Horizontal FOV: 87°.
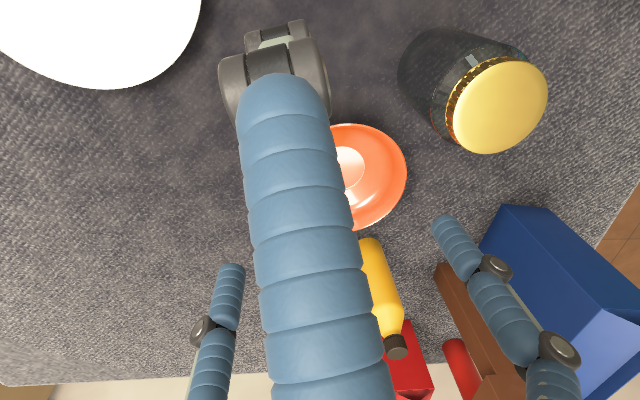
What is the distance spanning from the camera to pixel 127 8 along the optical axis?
0.364 meters

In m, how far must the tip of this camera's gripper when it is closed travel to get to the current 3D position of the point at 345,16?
0.301

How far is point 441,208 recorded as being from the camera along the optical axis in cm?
55.7

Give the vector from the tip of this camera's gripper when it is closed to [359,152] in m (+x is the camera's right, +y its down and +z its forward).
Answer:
(0.054, -0.066, 0.304)

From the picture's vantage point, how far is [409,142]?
0.486m

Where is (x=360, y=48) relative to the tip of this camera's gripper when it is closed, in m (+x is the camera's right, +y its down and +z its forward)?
(0.047, -0.183, 0.234)

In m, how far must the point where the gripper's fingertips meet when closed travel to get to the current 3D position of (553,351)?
0.113

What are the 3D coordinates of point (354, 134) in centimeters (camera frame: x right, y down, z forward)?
(4.6, -8.8, 45.5)

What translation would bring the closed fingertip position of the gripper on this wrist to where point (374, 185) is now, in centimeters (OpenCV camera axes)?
(7.9, -2.0, 32.7)

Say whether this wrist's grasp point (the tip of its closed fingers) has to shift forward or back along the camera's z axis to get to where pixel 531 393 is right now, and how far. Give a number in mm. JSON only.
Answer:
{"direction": "back", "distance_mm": 65}

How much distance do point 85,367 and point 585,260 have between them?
0.932 metres

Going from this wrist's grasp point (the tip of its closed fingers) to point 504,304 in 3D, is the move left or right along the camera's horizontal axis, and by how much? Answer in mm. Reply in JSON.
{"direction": "right", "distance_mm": 73}

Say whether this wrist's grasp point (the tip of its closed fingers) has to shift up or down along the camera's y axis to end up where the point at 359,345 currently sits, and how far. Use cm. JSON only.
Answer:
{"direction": "down", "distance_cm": 1.9}

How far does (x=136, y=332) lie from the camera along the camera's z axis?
66.5 centimetres

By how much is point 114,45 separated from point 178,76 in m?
0.070

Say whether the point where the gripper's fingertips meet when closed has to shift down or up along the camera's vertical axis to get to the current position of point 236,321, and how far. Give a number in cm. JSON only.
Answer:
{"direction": "down", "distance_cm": 6.2}

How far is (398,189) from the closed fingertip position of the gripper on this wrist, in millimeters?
318

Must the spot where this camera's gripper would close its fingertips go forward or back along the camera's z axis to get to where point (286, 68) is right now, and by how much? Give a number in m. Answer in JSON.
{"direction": "back", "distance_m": 0.120}

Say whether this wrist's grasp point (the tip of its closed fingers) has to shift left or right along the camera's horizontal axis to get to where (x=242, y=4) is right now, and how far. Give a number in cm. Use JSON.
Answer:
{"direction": "left", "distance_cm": 8.8}

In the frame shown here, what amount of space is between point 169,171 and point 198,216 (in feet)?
0.277
